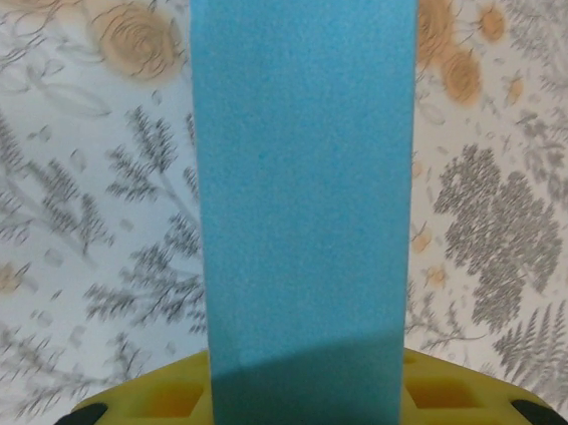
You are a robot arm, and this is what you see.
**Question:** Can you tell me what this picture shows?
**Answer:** A plain blue strip-like object runs down the middle of the view, in front of a pale floral surface, with yellow gripper parts at the bottom.

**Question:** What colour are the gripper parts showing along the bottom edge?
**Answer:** They are mostly yellow, with dark tips at the outer ends.

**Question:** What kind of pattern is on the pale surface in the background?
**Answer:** It has a printed pattern of grey leafy sprigs and soft orange flowers.

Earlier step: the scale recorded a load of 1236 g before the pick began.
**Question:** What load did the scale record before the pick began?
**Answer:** The scale recorded 1236 g.

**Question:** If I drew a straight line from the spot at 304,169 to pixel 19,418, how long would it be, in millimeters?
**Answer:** 164

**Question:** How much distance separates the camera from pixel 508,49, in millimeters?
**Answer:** 234

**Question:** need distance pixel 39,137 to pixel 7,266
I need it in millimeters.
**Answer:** 47

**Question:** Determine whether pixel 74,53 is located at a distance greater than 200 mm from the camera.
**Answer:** no

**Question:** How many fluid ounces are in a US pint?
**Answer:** 16 fluid ounces

